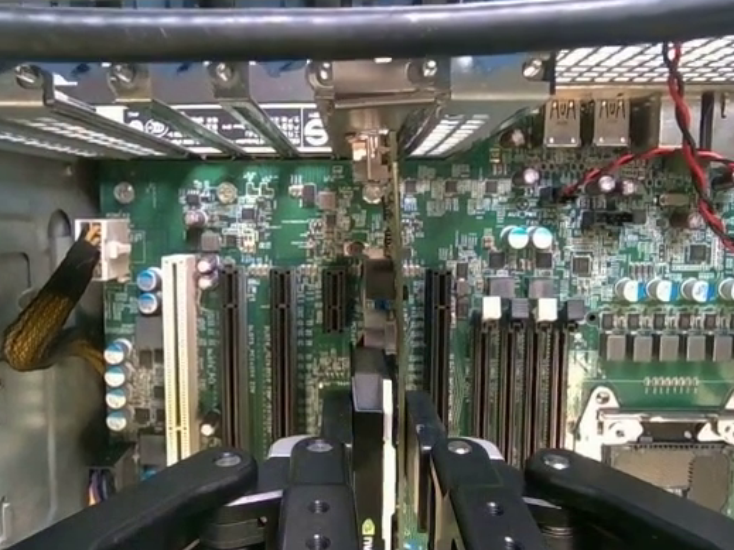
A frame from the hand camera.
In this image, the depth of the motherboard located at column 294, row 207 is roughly 221 millimetres.
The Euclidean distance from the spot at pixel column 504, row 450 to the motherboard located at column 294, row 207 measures 129 millimetres.
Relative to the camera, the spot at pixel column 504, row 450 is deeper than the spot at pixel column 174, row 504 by 140 millimetres.
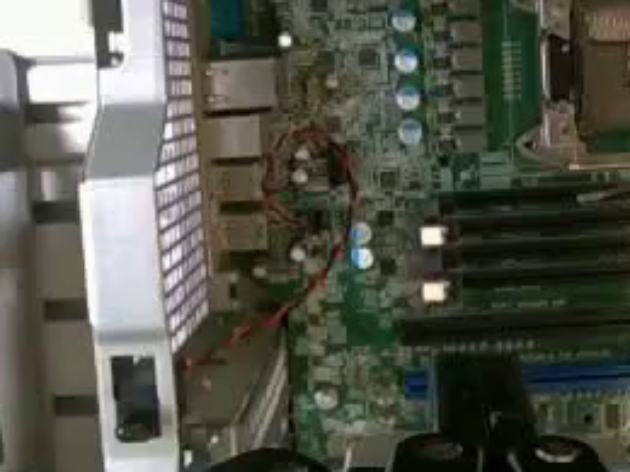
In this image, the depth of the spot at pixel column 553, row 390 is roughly 364 millimetres.
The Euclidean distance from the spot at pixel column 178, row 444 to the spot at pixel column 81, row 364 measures 189 millimetres.
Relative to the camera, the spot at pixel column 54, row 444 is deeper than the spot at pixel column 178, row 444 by 185 millimetres.
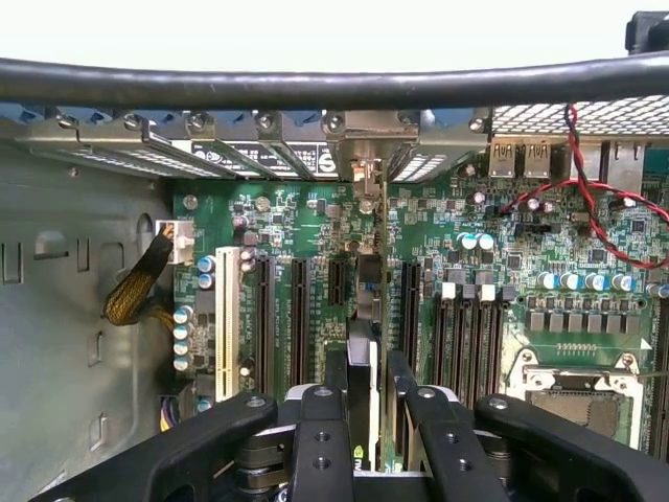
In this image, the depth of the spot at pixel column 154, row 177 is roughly 217 millimetres.
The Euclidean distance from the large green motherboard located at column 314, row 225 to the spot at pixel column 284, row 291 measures 41 millimetres.
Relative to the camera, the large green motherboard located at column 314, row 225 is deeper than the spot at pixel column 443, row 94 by 152 millimetres.
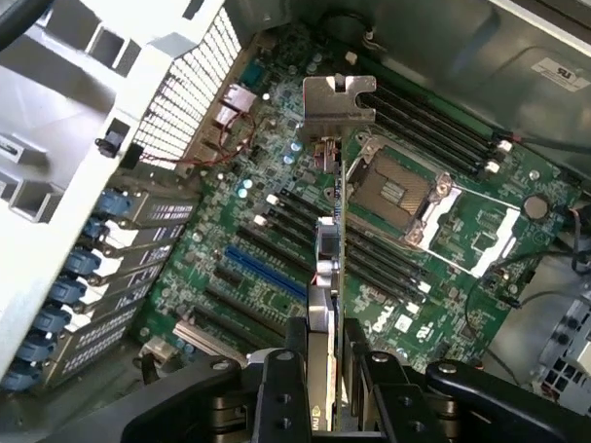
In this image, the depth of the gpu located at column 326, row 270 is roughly 153 millimetres.
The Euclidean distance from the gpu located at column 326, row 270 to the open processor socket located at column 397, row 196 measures 199 millimetres.
